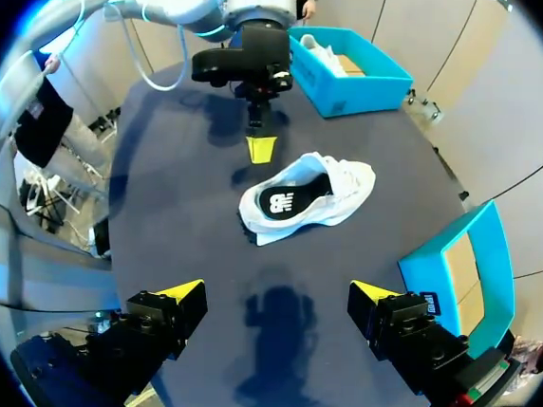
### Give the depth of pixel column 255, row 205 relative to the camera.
Approx. 30cm

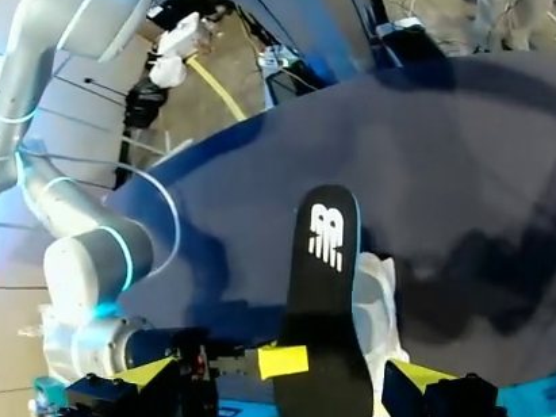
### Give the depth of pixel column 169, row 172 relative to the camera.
Approx. 76cm

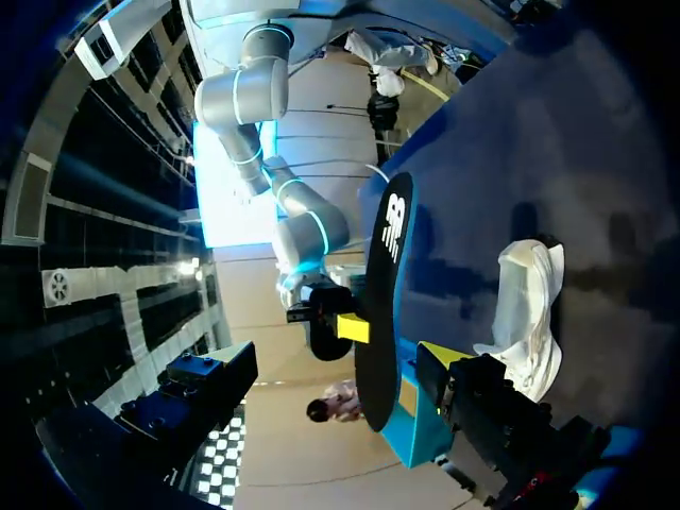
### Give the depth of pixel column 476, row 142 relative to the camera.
Approx. 36cm

